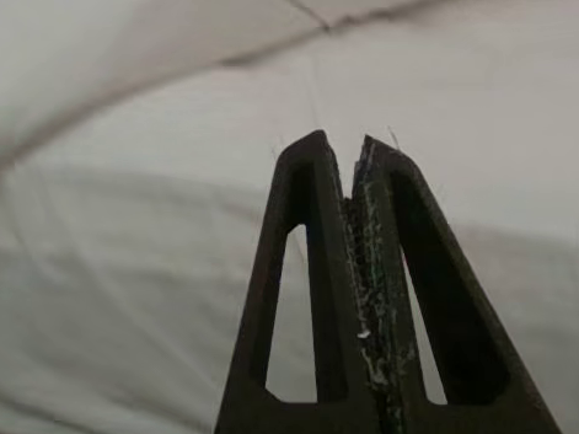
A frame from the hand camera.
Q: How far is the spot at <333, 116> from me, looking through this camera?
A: Approx. 21.5 inches
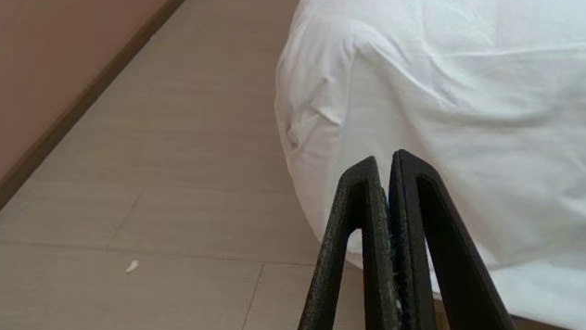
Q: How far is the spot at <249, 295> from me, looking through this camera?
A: Approx. 39.1 inches
